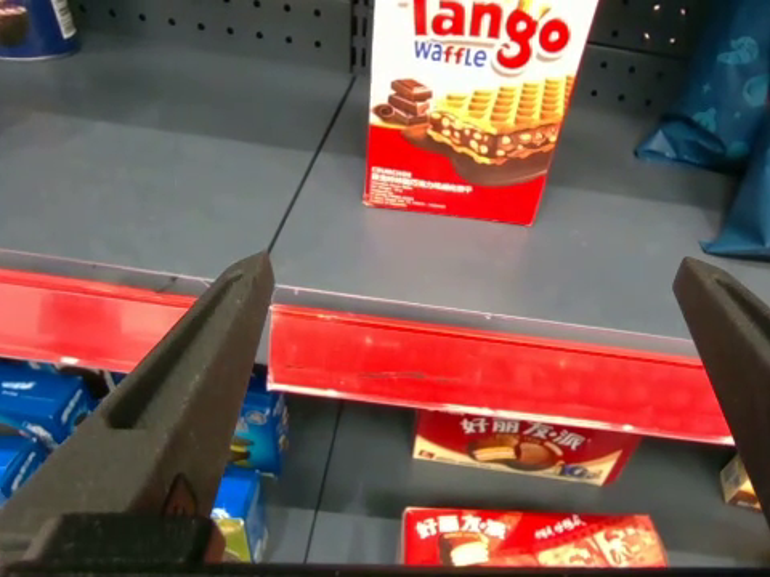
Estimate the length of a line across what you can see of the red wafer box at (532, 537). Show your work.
Physical span ≈ 25.9 cm
Endpoints: (401, 537), (658, 537)
Span in the image = 658 − 401 = 257 px
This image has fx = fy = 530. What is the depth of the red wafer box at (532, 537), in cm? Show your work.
Depth = focal length × physical span ÷ span in the image = 530 × 25.9 ÷ 257 = 53.4 cm
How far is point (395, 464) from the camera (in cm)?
66.4
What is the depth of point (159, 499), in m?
0.070
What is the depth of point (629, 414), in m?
0.265
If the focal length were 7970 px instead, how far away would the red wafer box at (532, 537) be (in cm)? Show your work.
Depth = focal length × physical span ÷ span in the image = 7970 × 25.9 ÷ 257 = 803.2 cm
